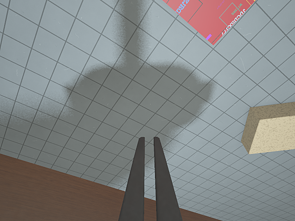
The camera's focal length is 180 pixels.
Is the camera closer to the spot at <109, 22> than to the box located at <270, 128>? yes
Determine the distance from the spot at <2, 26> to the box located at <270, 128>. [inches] 14.4
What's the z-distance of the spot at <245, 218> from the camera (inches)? 21.5
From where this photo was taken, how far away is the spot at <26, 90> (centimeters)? 24.9
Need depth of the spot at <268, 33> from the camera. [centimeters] 21.4
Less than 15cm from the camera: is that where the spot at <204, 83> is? no
